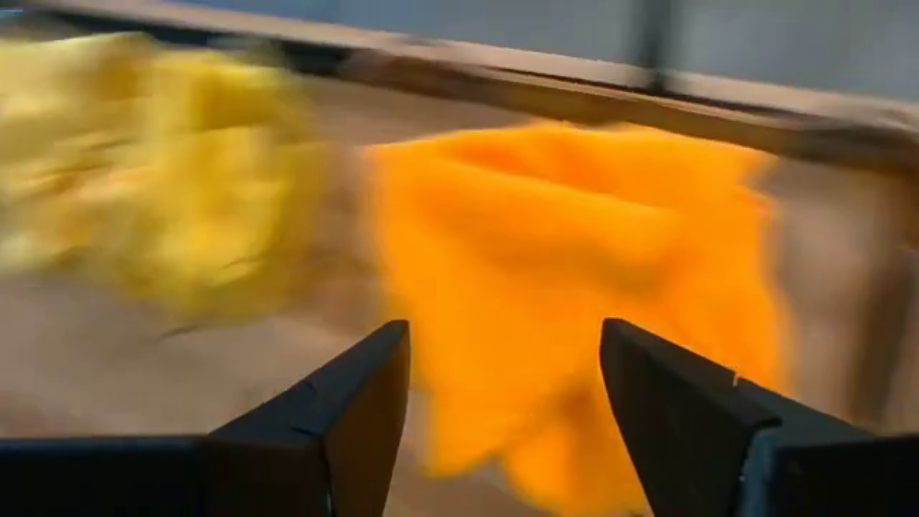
**Question:** Please say whether the orange fluffy towel @ (556,227) lies to the right of the robot's hand. Yes or no?
**Answer:** yes

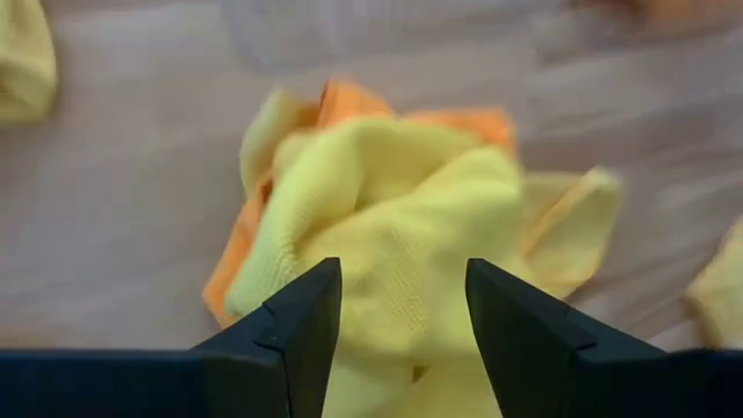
**Question:** Please say whether the orange towel @ (346,103) lies to the right of the robot's hand. Yes or no?
**Answer:** no

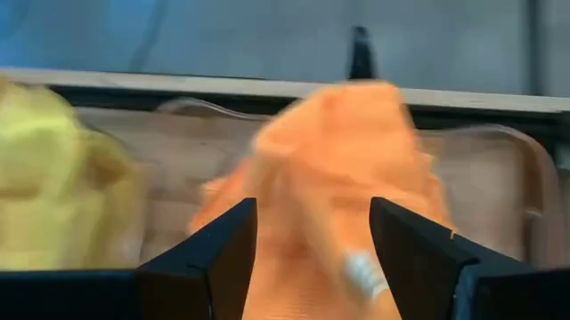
**Question:** Please say whether the orange fluffy towel @ (337,156) lies to the right of the robot's hand. Yes or no?
**Answer:** yes

